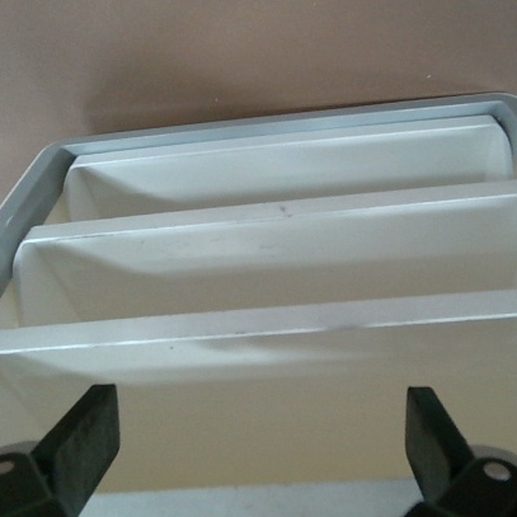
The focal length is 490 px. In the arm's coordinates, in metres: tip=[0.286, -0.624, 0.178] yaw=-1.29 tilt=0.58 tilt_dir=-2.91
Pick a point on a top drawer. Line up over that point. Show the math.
Top drawer: pixel (264, 504)
Spot straight below the gripper: (268, 348)
Error right in the image ≈ 0.003 m
Error up in the image ≈ 0.011 m (as if seen from straight overhead; perspective puts the point's pixel below the landing spot)
Image right, in the arm's axes = (cos(yaw), sin(yaw)) = (cos(-1.29), sin(-1.29)) = (0.277, -0.961)
Image up, in the arm's axes = (-sin(yaw), cos(yaw)) = (0.961, 0.277)
Move = error right × image right + error up × image up = 0.003 × (0.277, -0.961) + 0.011 × (0.961, 0.277) = (0.011, 0.000) m
Target = tip + move = (0.286, -0.624) + (0.011, 0.000) = (0.297, -0.624) m
Distance to move = √(0.011² + 0.000²) = 0.011 m
Lined up to begin with (within 0.02 m)? 0.011 < 0.02, so yes
